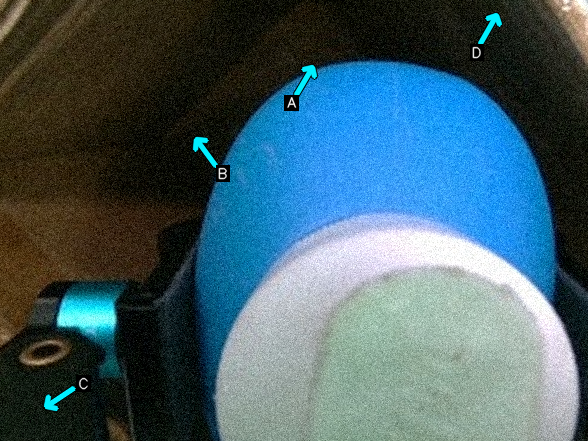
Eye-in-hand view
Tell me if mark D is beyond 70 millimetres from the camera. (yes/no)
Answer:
yes
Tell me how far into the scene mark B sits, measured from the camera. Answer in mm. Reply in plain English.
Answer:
Looking through the camera, mark B is about 234 millimetres away.
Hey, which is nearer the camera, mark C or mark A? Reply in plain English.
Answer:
Weighing mark C against mark A for camera distance, the nearer is mark C.
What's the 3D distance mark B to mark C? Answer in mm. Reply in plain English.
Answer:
Straight-line distance, mark B to mark C: 183 millimetres.
